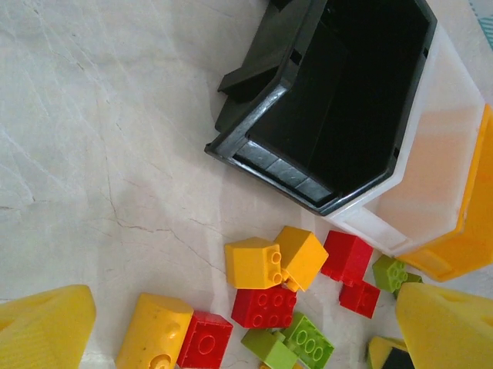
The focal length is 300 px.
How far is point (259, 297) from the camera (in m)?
0.23
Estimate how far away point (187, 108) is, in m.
0.21
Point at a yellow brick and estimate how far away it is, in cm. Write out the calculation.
Pixel: (303, 253)
Edges: (282, 278), (311, 232)
Size in pixels = sqrt((311 - 282)**2 + (278 - 232)**2) = 54 px
Real size ~ 4.2 cm
Distance = focal length * real size / size in pixels = 300 * 4.2 / 54 = 23.3 cm
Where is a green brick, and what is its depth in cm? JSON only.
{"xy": [305, 340], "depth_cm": 27.2}
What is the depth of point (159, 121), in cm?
20.1
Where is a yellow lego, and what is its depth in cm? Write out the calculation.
Pixel: (162, 318)
Edges: (128, 327), (181, 345)
Size in pixels = sqrt((181 - 128)**2 + (345 - 327)**2) = 56 px
Real size ~ 3.5 cm
Distance = focal length * real size / size in pixels = 300 * 3.5 / 56 = 18.8 cm
